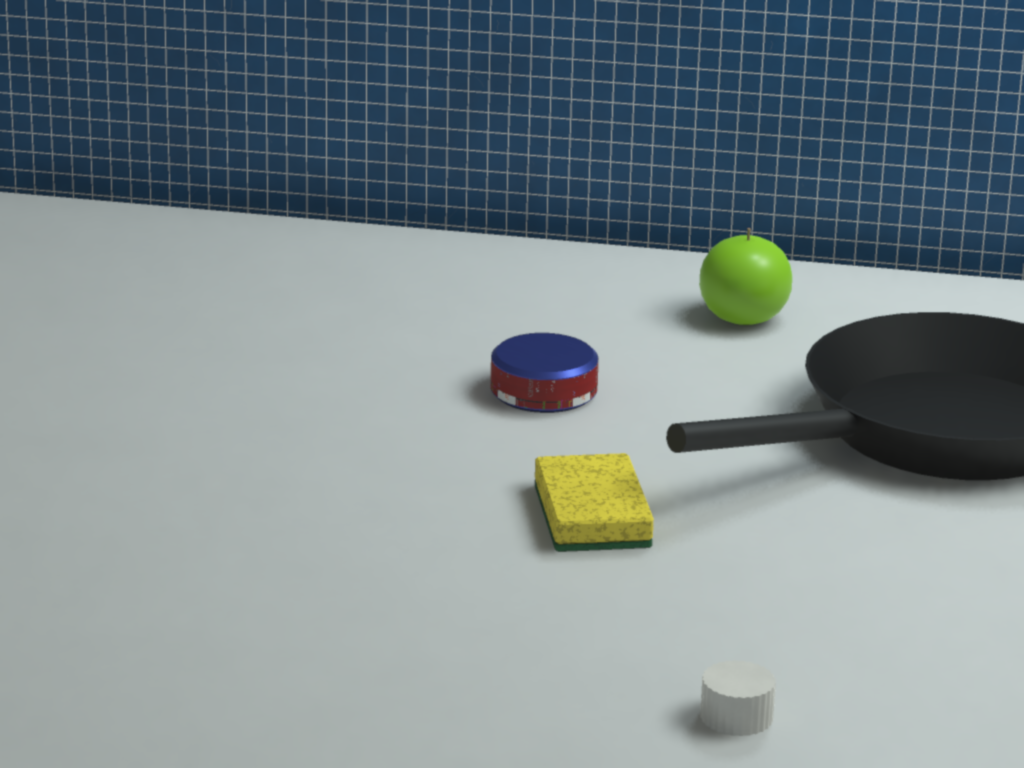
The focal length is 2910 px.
spatial distance the can located at (x=544, y=372) to the sponge located at (x=593, y=502)	20 centimeters
depth reading for the sponge located at (x=593, y=502)	208 centimeters
camera distance the point at (x=669, y=223) minus the point at (x=374, y=572)	59 centimeters
viewer distance to the can located at (x=544, y=372)	226 centimeters
